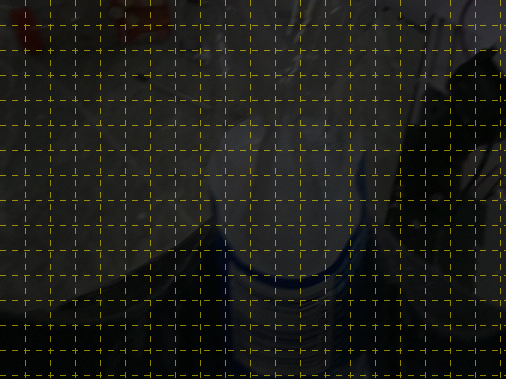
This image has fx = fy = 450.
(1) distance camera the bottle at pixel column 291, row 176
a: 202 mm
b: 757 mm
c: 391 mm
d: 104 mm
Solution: d
